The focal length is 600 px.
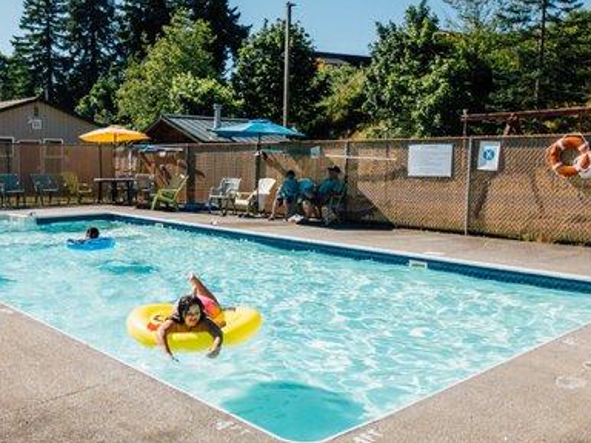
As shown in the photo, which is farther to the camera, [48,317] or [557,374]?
[48,317]

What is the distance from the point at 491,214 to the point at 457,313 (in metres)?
4.49

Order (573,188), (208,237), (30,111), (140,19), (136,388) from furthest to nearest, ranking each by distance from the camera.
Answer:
(140,19)
(30,111)
(208,237)
(573,188)
(136,388)

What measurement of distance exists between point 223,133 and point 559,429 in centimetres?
1381

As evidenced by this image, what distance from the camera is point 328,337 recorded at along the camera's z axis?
7.29 meters

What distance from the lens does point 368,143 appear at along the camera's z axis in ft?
44.1

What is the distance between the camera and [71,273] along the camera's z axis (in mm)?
10280

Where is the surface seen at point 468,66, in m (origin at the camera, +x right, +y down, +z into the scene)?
(7.62, -6.85, 27.37)

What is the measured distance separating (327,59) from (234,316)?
58086 mm

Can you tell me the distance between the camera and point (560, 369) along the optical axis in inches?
173

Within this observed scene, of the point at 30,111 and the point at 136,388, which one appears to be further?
the point at 30,111

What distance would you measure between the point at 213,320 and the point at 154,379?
1693mm

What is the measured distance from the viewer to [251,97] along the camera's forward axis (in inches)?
1306

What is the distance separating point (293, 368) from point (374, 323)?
1783 mm

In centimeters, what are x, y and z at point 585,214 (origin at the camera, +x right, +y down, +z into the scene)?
(501, -12, 1087)

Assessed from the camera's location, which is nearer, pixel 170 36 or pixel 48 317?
pixel 48 317

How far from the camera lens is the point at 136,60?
48168 mm

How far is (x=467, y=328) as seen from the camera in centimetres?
750

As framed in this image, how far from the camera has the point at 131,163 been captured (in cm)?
2005

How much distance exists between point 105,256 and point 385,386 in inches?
292

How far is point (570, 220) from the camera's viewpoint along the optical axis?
11.0 meters

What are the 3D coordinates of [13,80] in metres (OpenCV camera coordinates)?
(-28.48, -14.21, 58.91)

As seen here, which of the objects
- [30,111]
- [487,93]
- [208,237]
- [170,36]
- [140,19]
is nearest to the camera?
[208,237]
